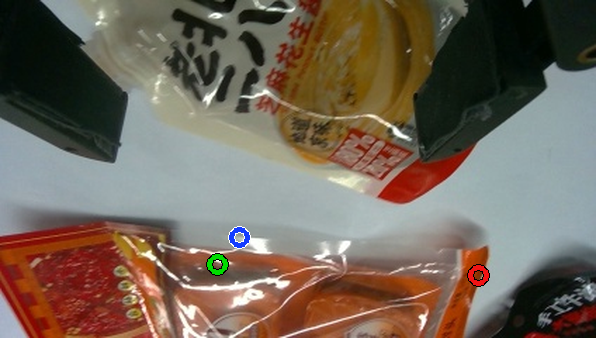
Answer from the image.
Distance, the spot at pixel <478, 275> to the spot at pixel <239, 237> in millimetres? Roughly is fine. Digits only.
135
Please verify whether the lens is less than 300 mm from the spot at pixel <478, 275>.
yep
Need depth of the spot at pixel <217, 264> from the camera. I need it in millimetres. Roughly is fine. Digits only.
176
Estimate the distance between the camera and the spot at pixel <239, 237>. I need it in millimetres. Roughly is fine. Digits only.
172
